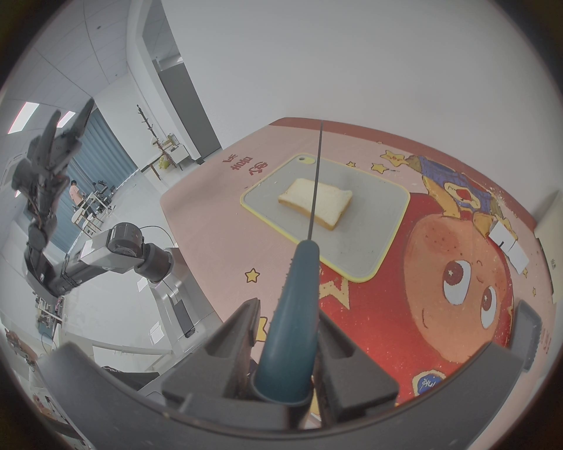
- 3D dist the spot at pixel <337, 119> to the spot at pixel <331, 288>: 21in
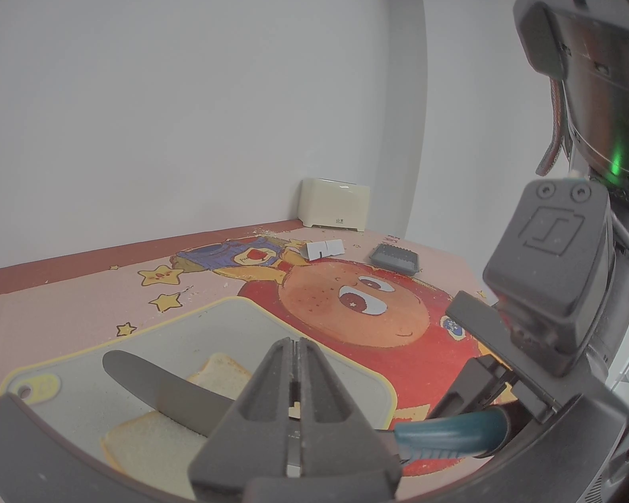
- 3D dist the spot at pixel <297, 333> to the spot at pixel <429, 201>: 52in
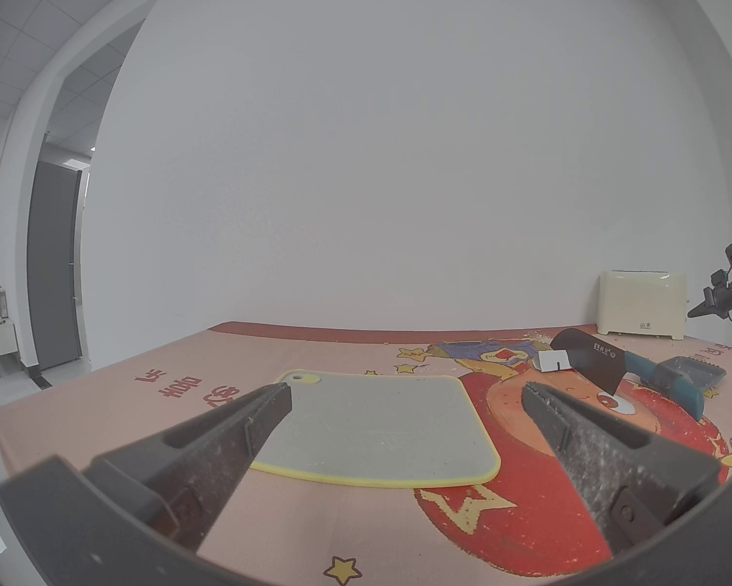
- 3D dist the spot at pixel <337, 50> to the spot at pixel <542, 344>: 38in
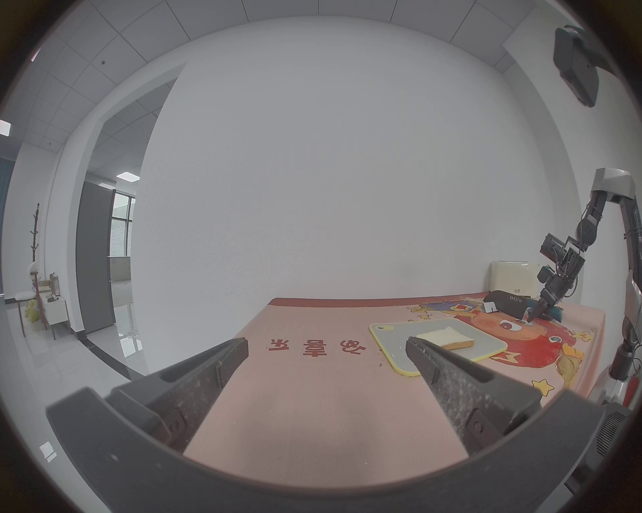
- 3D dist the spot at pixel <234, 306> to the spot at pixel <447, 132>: 52in
